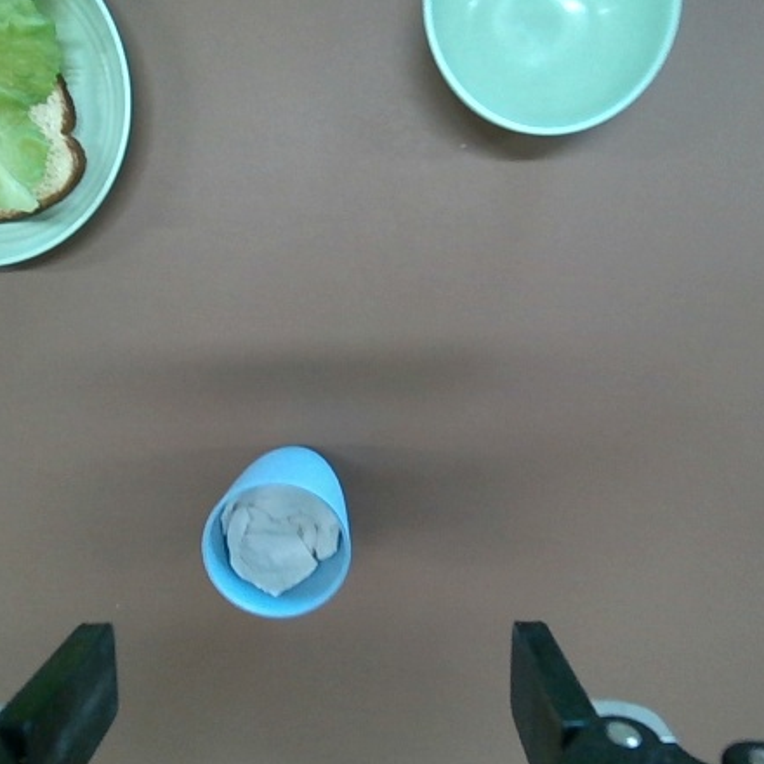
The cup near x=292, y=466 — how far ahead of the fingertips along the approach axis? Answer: Roughly 0.224 m ahead of the tips.
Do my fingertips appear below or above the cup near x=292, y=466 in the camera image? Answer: In the camera image, the fingertips are below the cup near x=292, y=466.
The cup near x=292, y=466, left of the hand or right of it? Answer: Left, no doubt.
